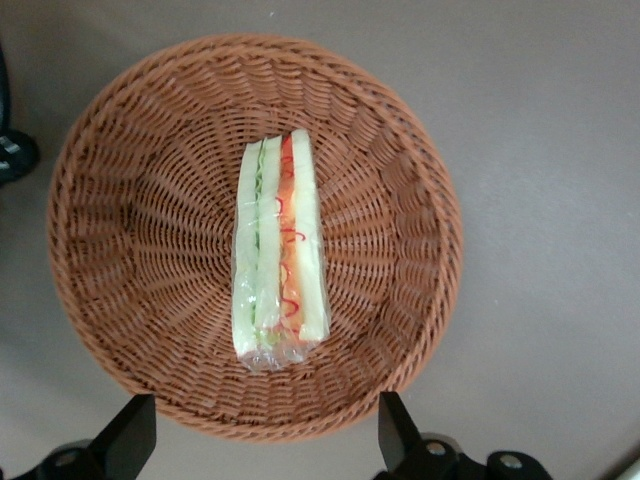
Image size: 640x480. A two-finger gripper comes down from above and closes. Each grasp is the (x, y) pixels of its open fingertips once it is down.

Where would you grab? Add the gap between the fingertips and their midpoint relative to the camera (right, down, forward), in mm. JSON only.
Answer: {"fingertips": [[210, 263], [346, 254]], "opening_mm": 79, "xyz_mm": [-25, 8, 221]}

